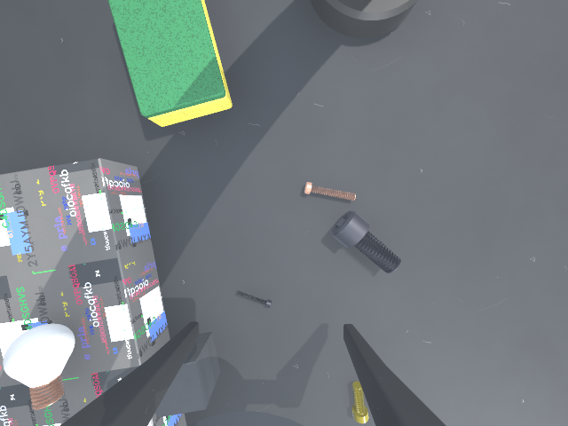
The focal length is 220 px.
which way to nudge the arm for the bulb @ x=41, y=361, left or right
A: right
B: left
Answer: B
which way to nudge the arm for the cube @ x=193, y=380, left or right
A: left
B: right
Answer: A
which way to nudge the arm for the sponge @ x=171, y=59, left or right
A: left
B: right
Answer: A
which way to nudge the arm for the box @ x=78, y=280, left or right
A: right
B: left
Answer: B
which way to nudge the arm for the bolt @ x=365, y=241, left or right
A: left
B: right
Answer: B
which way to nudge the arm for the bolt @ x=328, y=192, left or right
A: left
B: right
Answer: B
